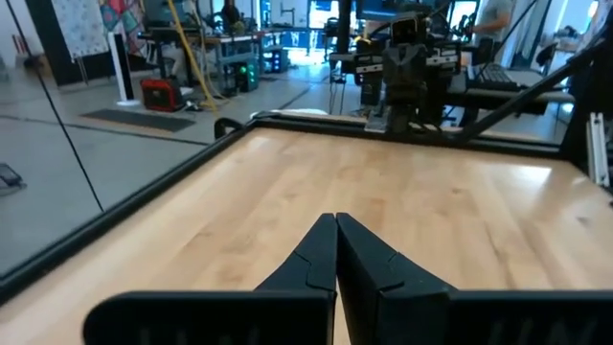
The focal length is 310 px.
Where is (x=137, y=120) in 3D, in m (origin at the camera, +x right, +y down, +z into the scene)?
(-2.078, -0.672, 3.736)

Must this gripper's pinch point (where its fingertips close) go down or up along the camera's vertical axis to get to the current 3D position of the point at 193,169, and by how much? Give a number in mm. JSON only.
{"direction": "up", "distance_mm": 31}

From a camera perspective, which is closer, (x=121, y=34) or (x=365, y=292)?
(x=365, y=292)

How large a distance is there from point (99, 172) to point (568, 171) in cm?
290.1

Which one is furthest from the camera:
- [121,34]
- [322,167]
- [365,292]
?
[121,34]

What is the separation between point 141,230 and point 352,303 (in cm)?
41.4

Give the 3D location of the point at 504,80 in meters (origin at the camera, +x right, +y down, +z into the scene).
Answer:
(0.641, -0.311, 1.008)

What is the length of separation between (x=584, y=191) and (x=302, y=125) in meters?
0.59

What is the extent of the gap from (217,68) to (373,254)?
5382 millimetres

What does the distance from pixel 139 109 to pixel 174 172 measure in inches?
165.69

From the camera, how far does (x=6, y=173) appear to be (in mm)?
2303

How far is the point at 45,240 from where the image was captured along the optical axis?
5.685 feet

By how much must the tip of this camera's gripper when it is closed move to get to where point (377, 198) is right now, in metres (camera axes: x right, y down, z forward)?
(0.103, 0.019, 0.400)

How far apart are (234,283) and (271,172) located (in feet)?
0.91

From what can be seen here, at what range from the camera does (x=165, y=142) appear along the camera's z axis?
3.12 m

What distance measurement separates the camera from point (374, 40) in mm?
585

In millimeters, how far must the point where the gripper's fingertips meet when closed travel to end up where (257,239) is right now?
316

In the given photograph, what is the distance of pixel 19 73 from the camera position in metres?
4.30

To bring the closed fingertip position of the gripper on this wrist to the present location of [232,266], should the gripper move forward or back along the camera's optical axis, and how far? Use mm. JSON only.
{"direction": "forward", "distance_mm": 250}

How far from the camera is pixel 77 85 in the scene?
17.031 feet

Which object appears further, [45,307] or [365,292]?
[45,307]

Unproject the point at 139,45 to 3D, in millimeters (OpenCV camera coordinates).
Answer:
(-2501, -1920, 4534)

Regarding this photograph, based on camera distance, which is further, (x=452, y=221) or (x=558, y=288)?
(x=452, y=221)

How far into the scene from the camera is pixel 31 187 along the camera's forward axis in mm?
2256

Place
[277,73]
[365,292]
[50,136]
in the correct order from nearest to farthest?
[365,292]
[50,136]
[277,73]

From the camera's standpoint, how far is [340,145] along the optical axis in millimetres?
730

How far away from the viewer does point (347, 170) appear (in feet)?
2.00
